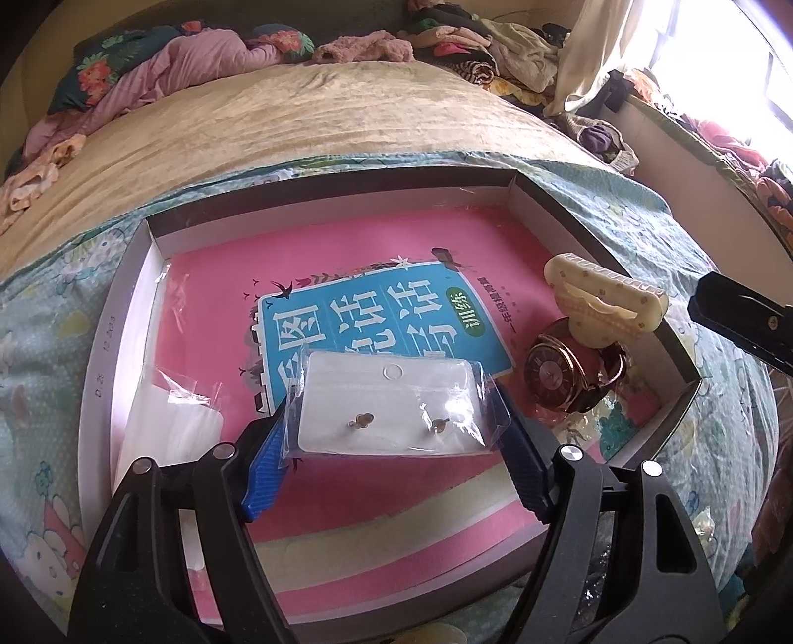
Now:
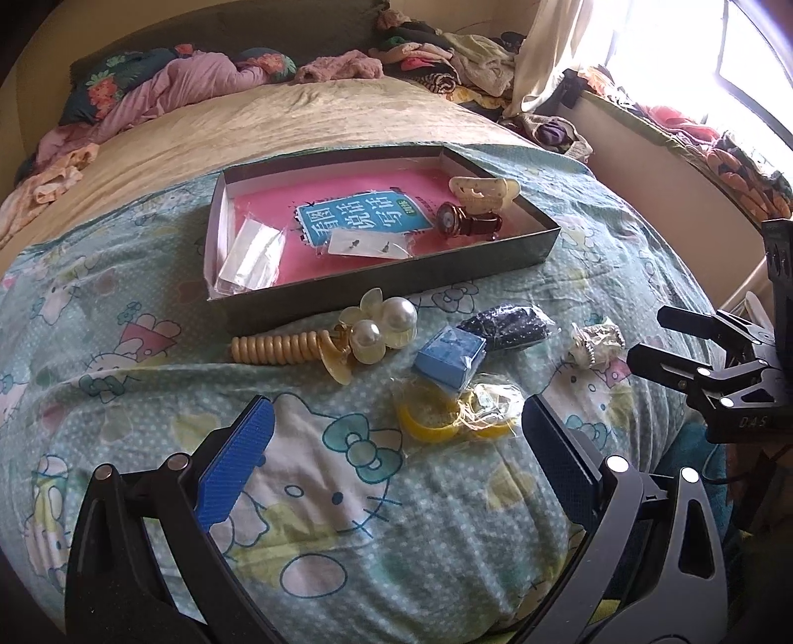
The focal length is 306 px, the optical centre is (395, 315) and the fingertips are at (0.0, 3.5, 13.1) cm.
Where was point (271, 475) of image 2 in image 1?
out of view
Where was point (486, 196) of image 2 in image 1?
[615, 316]
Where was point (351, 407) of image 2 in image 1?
out of view
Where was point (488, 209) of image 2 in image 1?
[613, 340]
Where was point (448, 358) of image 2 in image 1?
out of view
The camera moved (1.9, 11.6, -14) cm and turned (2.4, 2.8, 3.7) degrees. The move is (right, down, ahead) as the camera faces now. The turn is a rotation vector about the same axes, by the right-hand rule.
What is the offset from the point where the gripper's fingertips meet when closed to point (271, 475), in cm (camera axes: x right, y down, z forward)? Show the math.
In image 1: out of view, so can't triangulate
Depth ≈ 13.5 cm
Right of the camera ≈ -6.5 cm
Down from the camera ≈ 8.4 cm
From the fingertips = (right, down, depth) - fingertips = (-6.5, 8.4, 13.5) - (0.0, 3.5, 13.1) = (-6.5, 4.9, 0.4) cm
Is that point where the fingertips would close? no
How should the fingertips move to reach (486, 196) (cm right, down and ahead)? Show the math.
In image 1: (615, 316)
Lens distortion: too large to triangulate
Depth ≈ 27.1 cm
Right of the camera ≈ 8.8 cm
Down from the camera ≈ -11.6 cm
From the fingertips = (right, down, depth) - fingertips = (8.8, -11.6, 27.1) - (0.0, 3.5, 13.1) = (8.8, -15.1, 14.0) cm
Is that point where the fingertips would close? no
